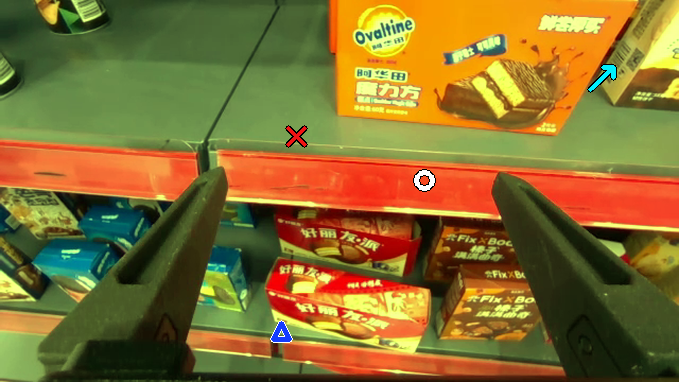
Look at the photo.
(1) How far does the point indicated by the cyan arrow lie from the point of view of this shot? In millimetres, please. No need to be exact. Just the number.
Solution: 291
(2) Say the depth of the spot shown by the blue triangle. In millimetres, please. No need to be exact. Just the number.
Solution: 562
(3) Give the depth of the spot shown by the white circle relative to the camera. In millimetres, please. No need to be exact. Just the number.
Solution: 251
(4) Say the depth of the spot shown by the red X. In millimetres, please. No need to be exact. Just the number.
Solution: 265
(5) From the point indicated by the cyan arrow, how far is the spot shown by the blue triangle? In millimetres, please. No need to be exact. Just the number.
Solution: 539
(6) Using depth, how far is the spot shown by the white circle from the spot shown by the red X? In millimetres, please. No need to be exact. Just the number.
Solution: 101
